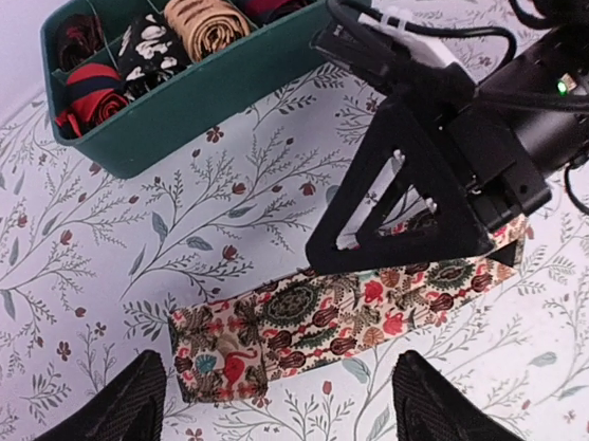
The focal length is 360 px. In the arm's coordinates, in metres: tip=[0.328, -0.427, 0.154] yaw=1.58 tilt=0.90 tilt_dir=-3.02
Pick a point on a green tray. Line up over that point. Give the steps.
Green tray: pixel (219, 87)
Spot straight below the gripper: (310, 359)
Error right in the image ≈ -0.061 m
Error up in the image ≈ 0.198 m
Image right, in the arm's axes = (cos(yaw), sin(yaw)) = (cos(1.58), sin(1.58)) = (-0.009, 1.000)
Image up, in the arm's axes = (-sin(yaw), cos(yaw)) = (-1.000, -0.009)
Move = error right * image right + error up * image up = -0.061 * (-0.009, 1.000) + 0.198 * (-1.000, -0.009) = (-0.197, -0.063) m
New position = tip + move = (0.328, -0.427) + (-0.197, -0.063) = (0.131, -0.490) m
Distance to move = sqrt((-0.197)^2 + (-0.063)^2) = 0.207 m
Lined up already (within 0.02 m)? 0.207 >= 0.02, so no
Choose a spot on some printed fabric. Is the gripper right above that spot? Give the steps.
Printed fabric: pixel (306, 320)
Spot straight below the gripper: (310, 359)
Error right in the image ≈ -0.002 m
Error up in the image ≈ 0.026 m
Image right, in the arm's axes = (cos(yaw), sin(yaw)) = (cos(1.58), sin(1.58)) = (-0.009, 1.000)
Image up, in the arm's axes = (-sin(yaw), cos(yaw)) = (-1.000, -0.009)
Move = error right * image right + error up * image up = -0.002 * (-0.009, 1.000) + 0.026 * (-1.000, -0.009) = (-0.026, -0.002) m
New position = tip + move = (0.328, -0.427) + (-0.026, -0.002) = (0.302, -0.429) m
Distance to move = sqrt((-0.026)^2 + (-0.002)^2) = 0.026 m
Lined up (within 0.02 m)? 0.026 >= 0.02, so no
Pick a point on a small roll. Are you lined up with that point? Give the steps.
Small roll: pixel (204, 19)
Spot straight below the gripper: (310, 359)
Error right in the image ≈ -0.069 m
Error up in the image ≈ 0.243 m
Image right, in the arm's axes = (cos(yaw), sin(yaw)) = (cos(1.58), sin(1.58)) = (-0.009, 1.000)
Image up, in the arm's axes = (-sin(yaw), cos(yaw)) = (-1.000, -0.009)
Move = error right * image right + error up * image up = -0.069 * (-0.009, 1.000) + 0.243 * (-1.000, -0.009) = (-0.242, -0.071) m
New position = tip + move = (0.328, -0.427) + (-0.242, -0.071) = (0.086, -0.498) m
Distance to move = sqrt((-0.242)^2 + (-0.071)^2) = 0.252 m
Lined up (within 0.02 m)? 0.252 >= 0.02, so no
